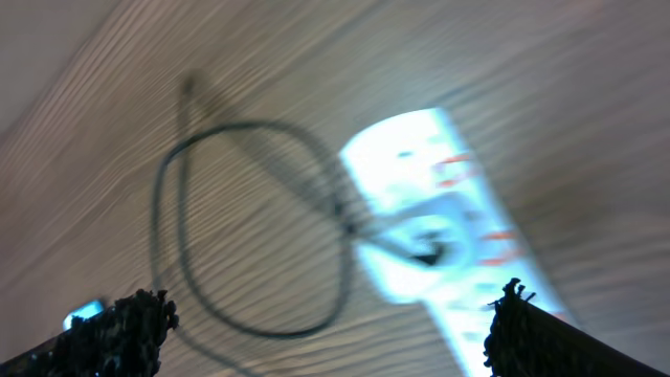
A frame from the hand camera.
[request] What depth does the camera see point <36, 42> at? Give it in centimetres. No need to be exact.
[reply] 34 cm
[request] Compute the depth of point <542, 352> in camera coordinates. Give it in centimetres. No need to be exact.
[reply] 7 cm
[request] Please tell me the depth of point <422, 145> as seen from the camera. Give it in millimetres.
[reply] 215 mm
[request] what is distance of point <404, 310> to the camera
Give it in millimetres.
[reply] 254 mm
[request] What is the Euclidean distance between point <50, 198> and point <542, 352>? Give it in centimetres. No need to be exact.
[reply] 51 cm
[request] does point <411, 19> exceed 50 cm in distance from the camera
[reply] no
